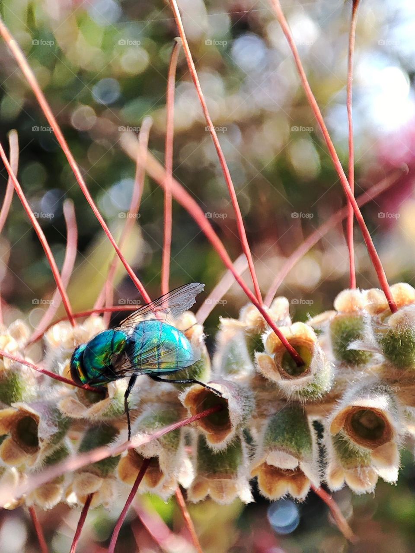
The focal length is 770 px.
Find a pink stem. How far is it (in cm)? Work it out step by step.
Location: (170, 167)
Endpoints: (163, 293), (176, 39)
Apparent span = √((176 − 163)² + (293 − 39)²) = 254 px
Physical span ≈ 2.2 cm
Depth = focal length × physical span / apparent span = 770 × 2.2 / 254 = 6.7 cm
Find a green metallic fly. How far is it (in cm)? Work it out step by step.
Location: (140, 347)
Endpoints: (77, 383), (203, 288)
Apparent span = √((203 − 77)² + (383 − 288)²) = 158 px
Physical span ≈ 1.3 cm
Depth = focal length × physical span / apparent span = 770 × 1.3 / 158 = 6.3 cm
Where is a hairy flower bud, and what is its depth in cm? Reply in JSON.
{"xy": [286, 456], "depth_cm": 5.4}
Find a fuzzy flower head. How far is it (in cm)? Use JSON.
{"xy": [288, 367], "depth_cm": 5.6}
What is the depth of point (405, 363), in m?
0.054
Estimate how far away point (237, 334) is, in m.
0.060
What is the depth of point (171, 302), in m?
0.069
